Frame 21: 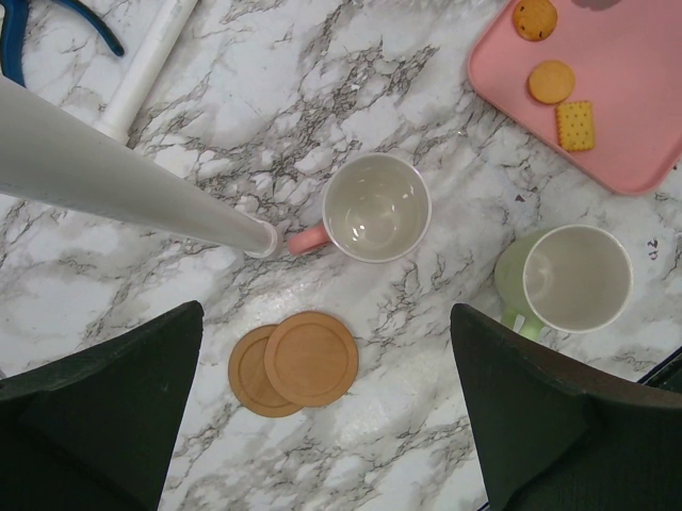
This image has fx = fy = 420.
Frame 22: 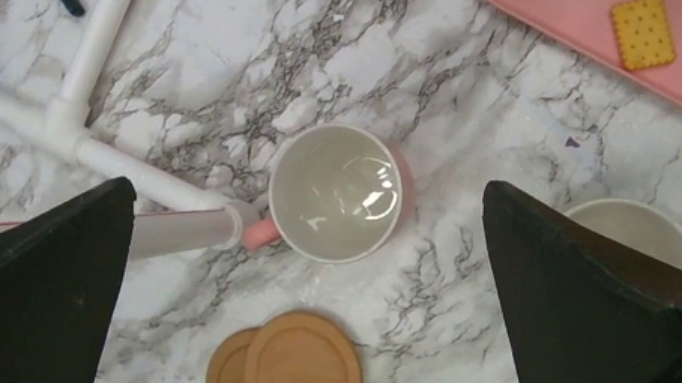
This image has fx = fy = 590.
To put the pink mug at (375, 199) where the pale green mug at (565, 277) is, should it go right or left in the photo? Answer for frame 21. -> right
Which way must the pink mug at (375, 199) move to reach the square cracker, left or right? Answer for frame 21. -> right
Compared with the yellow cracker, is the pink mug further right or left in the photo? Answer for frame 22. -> left
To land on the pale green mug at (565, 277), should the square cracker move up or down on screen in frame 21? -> down
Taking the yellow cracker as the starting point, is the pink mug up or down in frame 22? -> down
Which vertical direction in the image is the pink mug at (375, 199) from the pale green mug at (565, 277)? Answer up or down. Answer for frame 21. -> up
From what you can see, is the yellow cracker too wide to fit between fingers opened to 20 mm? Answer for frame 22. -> yes
